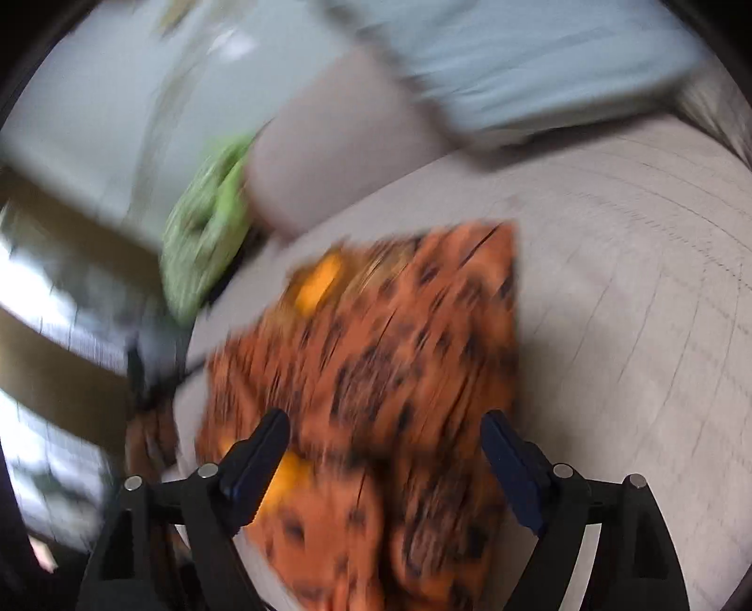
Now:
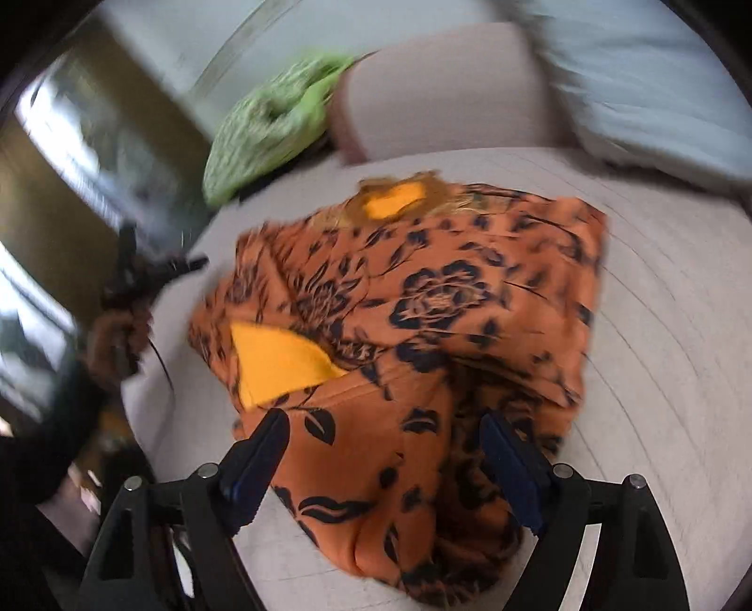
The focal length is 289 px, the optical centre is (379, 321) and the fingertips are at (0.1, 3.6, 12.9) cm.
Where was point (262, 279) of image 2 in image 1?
[235, 394]
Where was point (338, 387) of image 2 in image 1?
[301, 489]
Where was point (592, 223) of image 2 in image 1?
[492, 242]
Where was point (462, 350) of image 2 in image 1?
[389, 436]
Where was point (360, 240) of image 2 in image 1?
[298, 338]
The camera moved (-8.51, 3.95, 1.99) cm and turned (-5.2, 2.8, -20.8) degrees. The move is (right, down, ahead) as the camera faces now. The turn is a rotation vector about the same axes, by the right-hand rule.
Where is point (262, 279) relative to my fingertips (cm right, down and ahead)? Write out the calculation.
Match in image 1: (235, 394)
Lens distortion: too large to triangulate
Depth ~ 30.4 cm
Right of the camera ~ -13.2 cm
Down from the camera ~ -4.8 cm
From the fingertips = (right, down, depth) - fingertips = (-13.2, -4.8, 30.4) - (0.1, 3.6, 12.9) = (-13.3, -8.4, 17.5) cm
Between the fingers? no
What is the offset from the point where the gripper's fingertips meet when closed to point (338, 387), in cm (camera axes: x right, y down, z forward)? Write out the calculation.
Match in image 1: (301, 489)
Lens distortion: too large to triangulate
Depth ~ 18.0 cm
Right of the camera = (x - centre x) * depth / focal length = (338 - 379) * 18.0 / 289 = -2.6 cm
Down from the camera = (y - centre y) * depth / focal length = (387 - 321) * 18.0 / 289 = 4.1 cm
From the fingertips = (right, down, depth) - fingertips = (-2.6, 4.1, 18.0) - (0.1, 3.6, 12.9) = (-2.7, 0.5, 5.1) cm
Between the fingers? no
